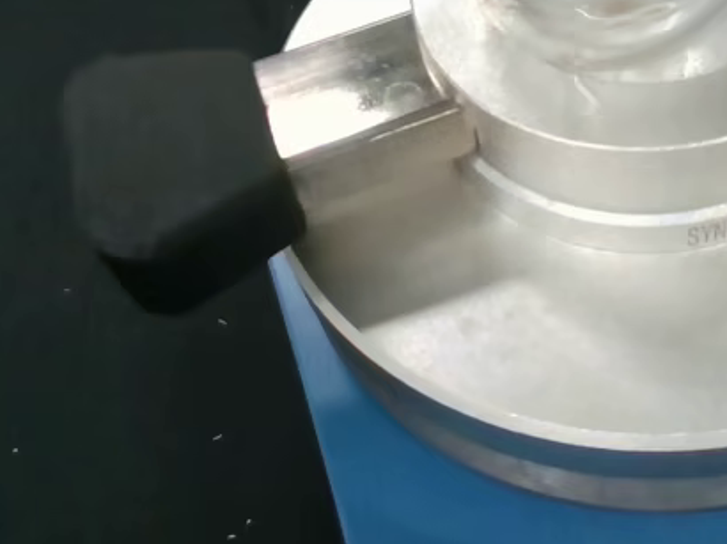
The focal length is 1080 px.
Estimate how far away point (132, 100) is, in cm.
17.2
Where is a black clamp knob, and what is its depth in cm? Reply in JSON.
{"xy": [174, 176], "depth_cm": 16.3}
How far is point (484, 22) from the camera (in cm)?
17.5
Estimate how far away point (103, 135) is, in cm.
16.8
